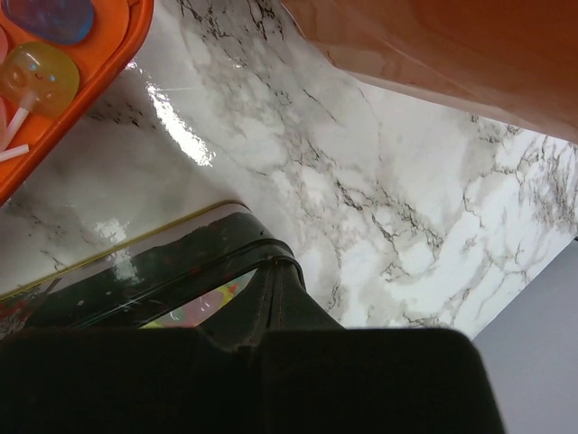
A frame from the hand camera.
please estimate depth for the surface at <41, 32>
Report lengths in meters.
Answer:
0.110 meters
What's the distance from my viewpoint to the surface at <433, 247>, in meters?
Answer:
0.273 meters
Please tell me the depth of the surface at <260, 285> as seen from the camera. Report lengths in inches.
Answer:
4.4 inches
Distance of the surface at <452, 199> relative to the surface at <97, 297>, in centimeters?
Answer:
23.3 centimeters
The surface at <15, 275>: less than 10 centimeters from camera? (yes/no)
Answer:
no
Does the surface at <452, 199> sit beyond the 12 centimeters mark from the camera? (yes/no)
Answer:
yes
